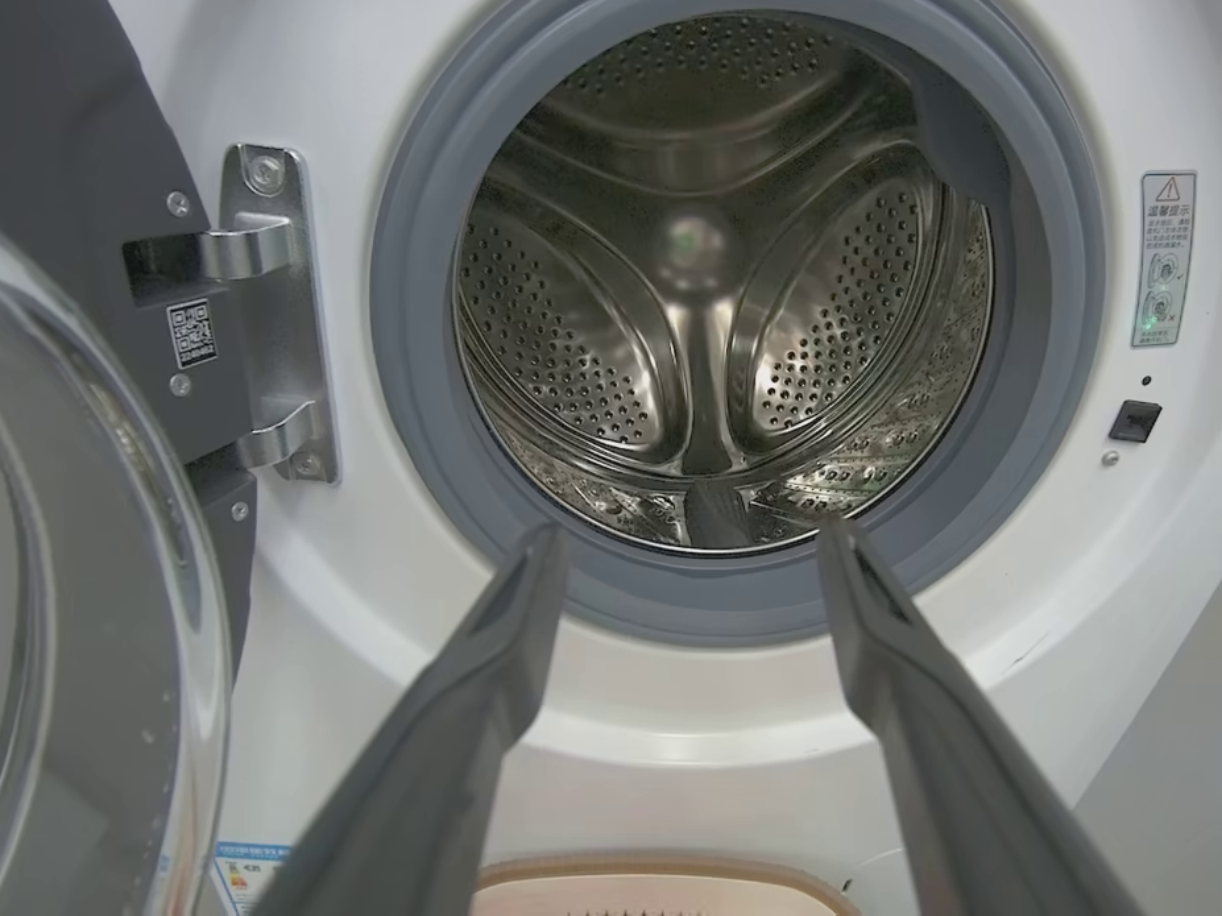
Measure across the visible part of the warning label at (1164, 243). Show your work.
Real span ≈ 7.6 cm
Endpoints: (1158, 344), (1170, 172)
Span in pixels = sqrt((1170 - 1158)^2 + (344 - 172)^2) = 172 px
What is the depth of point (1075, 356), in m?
0.29
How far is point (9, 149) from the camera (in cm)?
13.2
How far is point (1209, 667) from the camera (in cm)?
81.3
